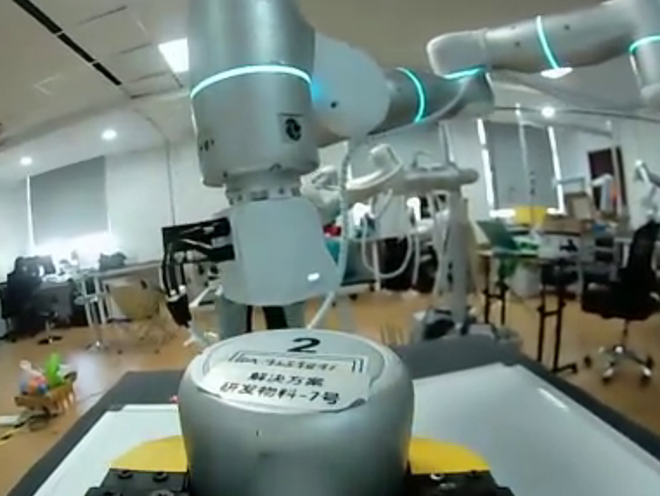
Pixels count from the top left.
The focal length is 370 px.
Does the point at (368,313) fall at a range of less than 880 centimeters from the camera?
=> Yes
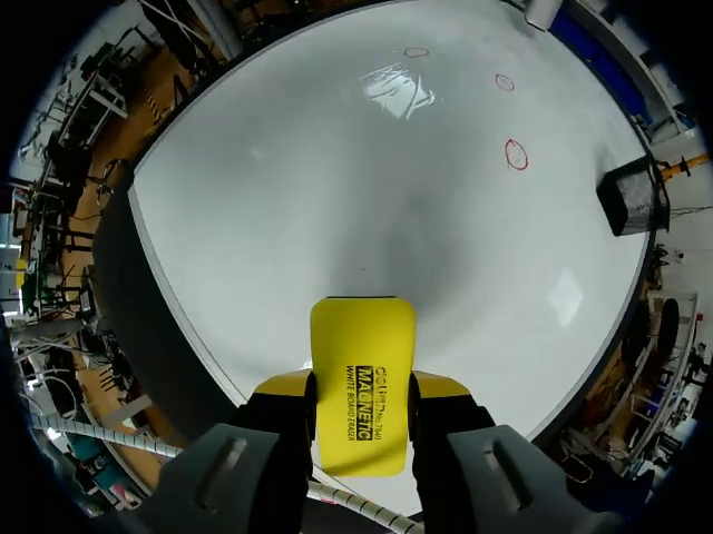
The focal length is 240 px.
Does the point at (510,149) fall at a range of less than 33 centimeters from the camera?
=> Yes
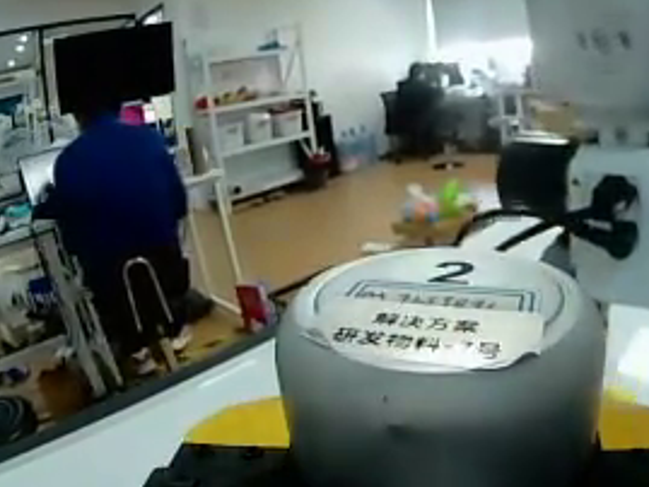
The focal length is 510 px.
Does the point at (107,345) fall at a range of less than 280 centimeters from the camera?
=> Yes
